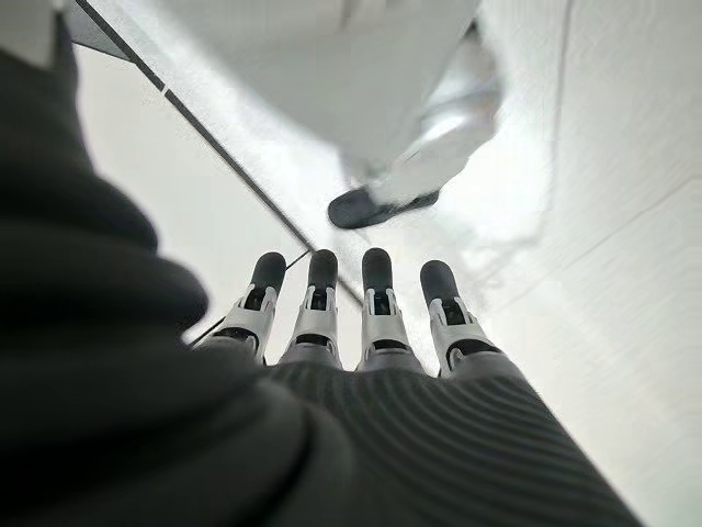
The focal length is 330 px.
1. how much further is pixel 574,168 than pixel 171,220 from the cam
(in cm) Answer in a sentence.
Pixel 574,168 sits 14.2 centimeters further back.
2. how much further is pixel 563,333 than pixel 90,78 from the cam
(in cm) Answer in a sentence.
Pixel 563,333 sits 14.3 centimeters further back.
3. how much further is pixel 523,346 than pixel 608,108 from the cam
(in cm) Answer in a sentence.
Pixel 523,346 sits 10.6 centimeters further back.
